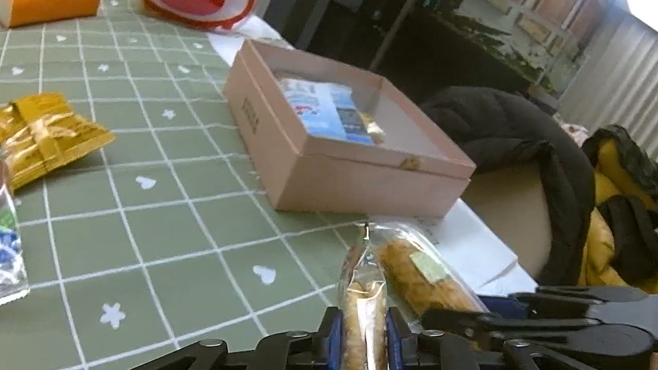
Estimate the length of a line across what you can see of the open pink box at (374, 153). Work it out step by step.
Physical size ≈ 24.3 cm
Opposite edges: (231, 114), (468, 180)
Size in the image = √((468 - 231)² + (180 - 114)²) = 246 px
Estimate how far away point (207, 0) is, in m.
0.499
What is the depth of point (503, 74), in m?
1.828
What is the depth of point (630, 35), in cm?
334.5
